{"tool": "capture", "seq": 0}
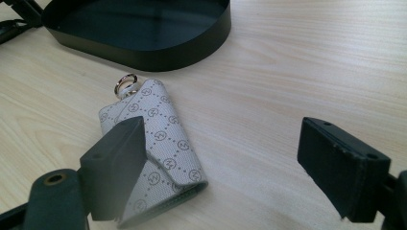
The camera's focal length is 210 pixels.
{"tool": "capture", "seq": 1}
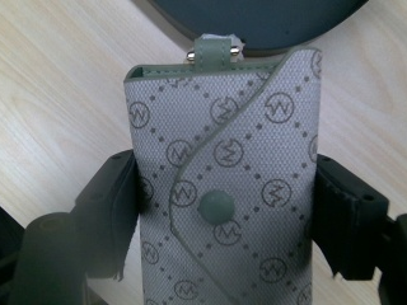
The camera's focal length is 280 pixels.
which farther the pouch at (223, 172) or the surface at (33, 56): the surface at (33, 56)
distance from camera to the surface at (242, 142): 3.0 inches
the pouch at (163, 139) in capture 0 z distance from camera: 5.9 inches
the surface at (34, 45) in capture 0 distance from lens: 12.5 inches
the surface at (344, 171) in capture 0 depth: 2.7 inches
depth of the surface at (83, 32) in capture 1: 7.0 inches
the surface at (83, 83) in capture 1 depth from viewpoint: 7.2 inches
